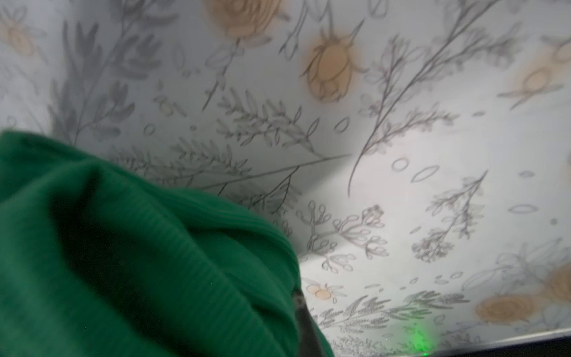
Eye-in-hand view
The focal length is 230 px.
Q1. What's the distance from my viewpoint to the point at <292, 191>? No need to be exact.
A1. 12cm or so.

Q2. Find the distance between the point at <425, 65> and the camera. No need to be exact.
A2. Roughly 8cm.

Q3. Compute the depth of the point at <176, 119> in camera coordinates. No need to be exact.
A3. About 11cm from the camera.

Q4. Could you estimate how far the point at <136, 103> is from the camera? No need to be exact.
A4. Its depth is about 10cm.

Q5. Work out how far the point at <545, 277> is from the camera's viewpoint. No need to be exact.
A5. It's 12cm away.

